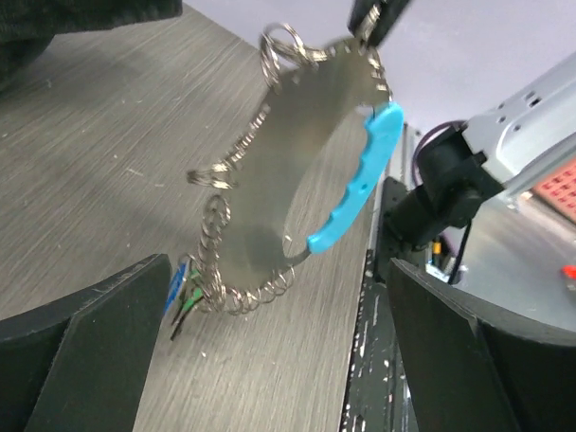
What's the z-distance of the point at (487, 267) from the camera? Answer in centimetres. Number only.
55.0

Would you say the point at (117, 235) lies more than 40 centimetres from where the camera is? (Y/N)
N.

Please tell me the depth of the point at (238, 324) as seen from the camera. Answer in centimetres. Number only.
31.8

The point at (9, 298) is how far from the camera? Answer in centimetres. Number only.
25.1

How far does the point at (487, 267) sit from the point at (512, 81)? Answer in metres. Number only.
0.329

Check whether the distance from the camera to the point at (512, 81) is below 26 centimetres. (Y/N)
N.

